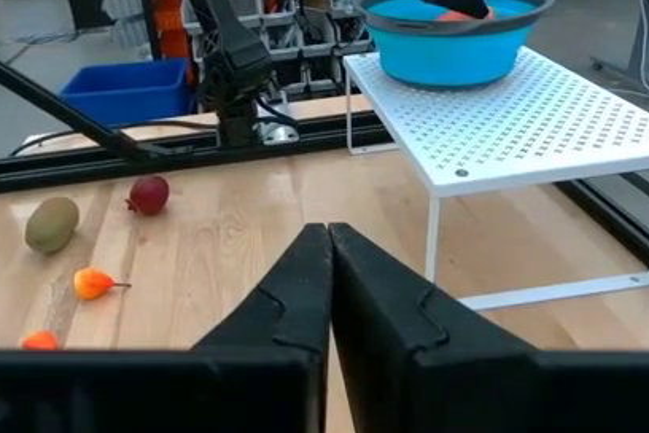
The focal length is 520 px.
Prompt: Can you estimate how wide the kiwi actually is? Tell me briefly.
Response: The real width of the kiwi is roughly 1.9 inches.

Prompt: What is the distance between the camera and the white rack? Tell me briefly.
Response: The white rack sits 17.2 inches from the camera.

